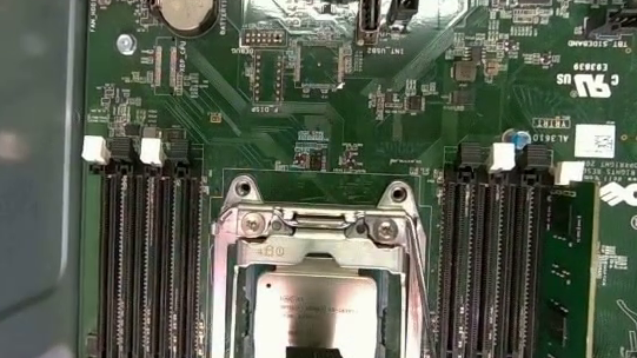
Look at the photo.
How far is the green circuit board at <280, 98> away from the small sticker at <594, 139>? Don't use digits. -> Eleven centimetres
What distance is the small sticker at <594, 139> from the camera at? Don't use digits. -> Sixteen centimetres
Is the small sticker at <594, 139> more than 3 centimetres in width? Answer yes or no. -> No
